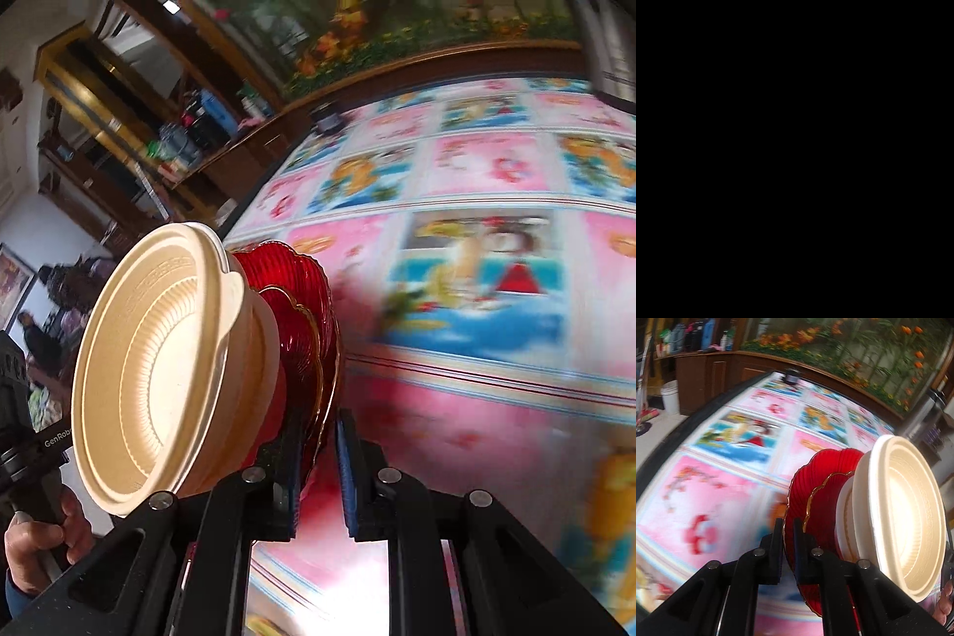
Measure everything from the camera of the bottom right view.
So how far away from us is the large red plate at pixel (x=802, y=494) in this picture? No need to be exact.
around 138 mm
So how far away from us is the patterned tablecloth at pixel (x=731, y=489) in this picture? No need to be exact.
around 173 mm
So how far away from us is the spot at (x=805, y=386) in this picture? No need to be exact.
around 501 mm
